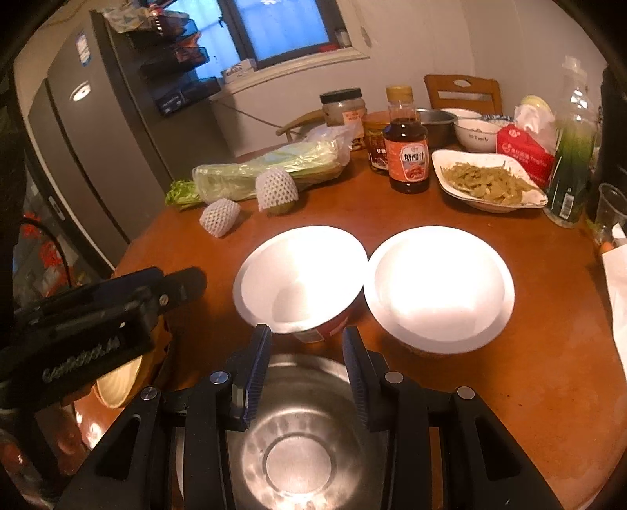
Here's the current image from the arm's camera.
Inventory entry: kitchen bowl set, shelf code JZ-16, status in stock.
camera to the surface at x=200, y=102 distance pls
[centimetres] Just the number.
100.8
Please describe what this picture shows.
A black two-fingered gripper is positioned over a wooden table holding white bowls, a metal bowl, bottles, wrapped vegetables and a dish of food, with a dark refrigerator and a window in the background.
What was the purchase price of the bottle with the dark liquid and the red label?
The photo cannot show that.
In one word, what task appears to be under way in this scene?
Tidying
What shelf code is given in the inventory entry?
JZ-16
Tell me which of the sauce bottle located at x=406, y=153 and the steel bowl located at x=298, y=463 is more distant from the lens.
sauce bottle
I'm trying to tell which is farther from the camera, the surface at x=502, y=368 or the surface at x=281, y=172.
surface at x=281, y=172
